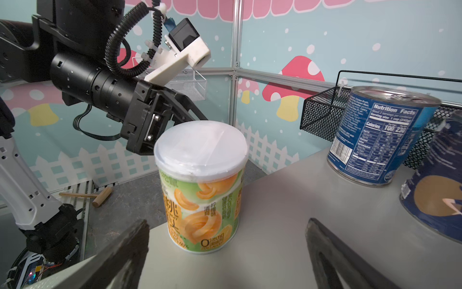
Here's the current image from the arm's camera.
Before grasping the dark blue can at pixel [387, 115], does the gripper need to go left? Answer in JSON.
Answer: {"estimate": false}
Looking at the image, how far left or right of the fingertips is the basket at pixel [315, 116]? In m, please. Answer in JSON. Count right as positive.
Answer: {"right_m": 0.226}
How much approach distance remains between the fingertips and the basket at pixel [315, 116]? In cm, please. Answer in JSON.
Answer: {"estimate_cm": 31.9}
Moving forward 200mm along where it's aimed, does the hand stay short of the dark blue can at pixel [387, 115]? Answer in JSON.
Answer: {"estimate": false}
